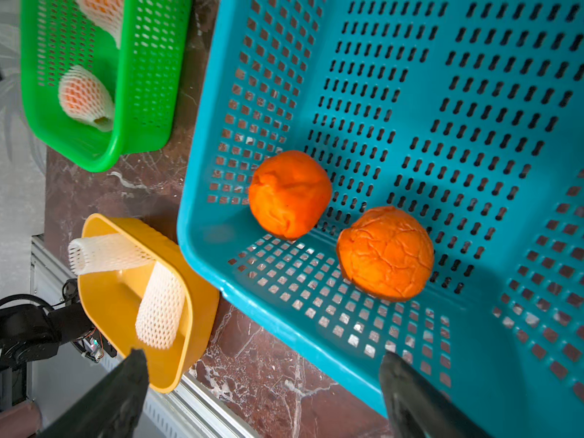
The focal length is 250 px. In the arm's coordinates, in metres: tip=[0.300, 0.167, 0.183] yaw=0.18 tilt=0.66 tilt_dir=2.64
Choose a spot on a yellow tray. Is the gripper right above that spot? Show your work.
Yellow tray: pixel (107, 303)
Spot straight below the gripper: (342, 275)
Gap right in the picture ≈ -0.376 m
Gap up in the picture ≈ -0.101 m
Picture right, in the arm's axes = (cos(yaw), sin(yaw)) = (cos(0.18), sin(0.18)) = (0.984, 0.179)
Picture up, in the arm's axes = (-sin(yaw), cos(yaw)) = (-0.179, 0.984)
Move = gap right × picture right + gap up × picture up = -0.376 × (0.984, 0.179) + (-0.101) × (-0.179, 0.984) = (-0.352, -0.167) m
Goal = tip + move = (0.300, 0.167) + (-0.352, -0.167) = (-0.052, 0.000) m
Length of the move = √((-0.352)² + (-0.167)²) = 0.390 m
Lined up (within 0.02 m)? 0.390 ≥ 0.02, so no
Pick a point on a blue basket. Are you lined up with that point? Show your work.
Blue basket: pixel (206, 247)
Spot straight below the gripper: (342, 275)
Gap right in the picture ≈ -0.102 m
Gap up in the picture ≈ 0.021 m
Picture right, in the arm's axes = (cos(yaw), sin(yaw)) = (cos(0.18), sin(0.18)) = (0.984, 0.179)
Picture up, in the arm's axes = (-sin(yaw), cos(yaw)) = (-0.179, 0.984)
Move = gap right × picture right + gap up × picture up = -0.102 × (0.984, 0.179) + 0.021 × (-0.179, 0.984) = (-0.104, 0.002) m
Goal = tip + move = (0.300, 0.167) + (-0.104, 0.002) = (0.196, 0.169) m
Length of the move = √((-0.104)² + 0.002²) = 0.104 m
Lined up (within 0.02 m)? 0.104 ≥ 0.02, so no
